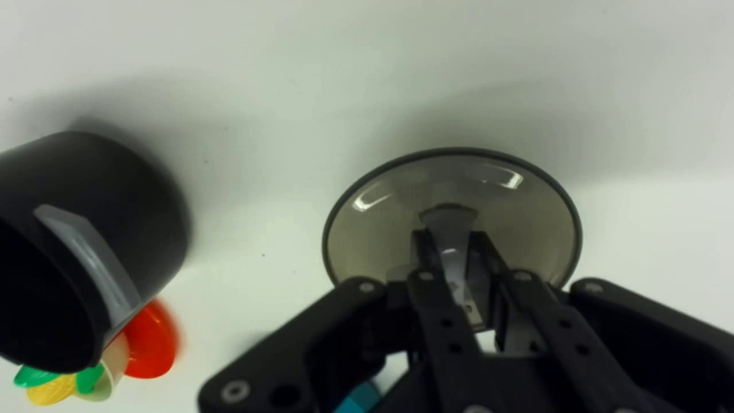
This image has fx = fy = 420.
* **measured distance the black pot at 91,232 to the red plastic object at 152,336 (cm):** 17
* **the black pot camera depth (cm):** 18
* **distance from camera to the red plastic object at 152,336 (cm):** 31
